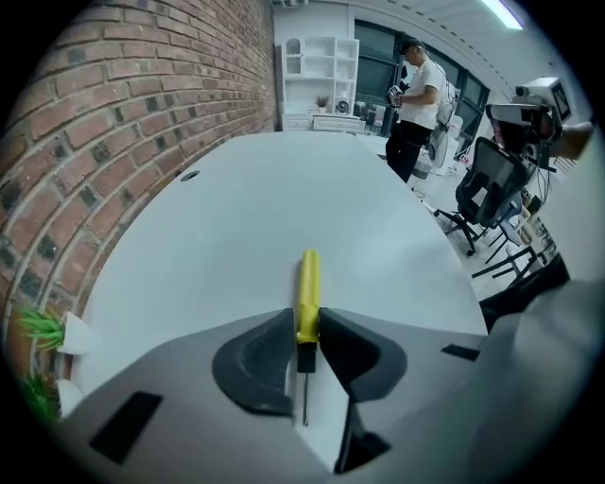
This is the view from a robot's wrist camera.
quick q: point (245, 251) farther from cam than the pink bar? No pink bar in view, so I can't say.
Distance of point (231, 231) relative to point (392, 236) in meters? approx. 0.205 m
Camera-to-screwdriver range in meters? approx. 0.122 m
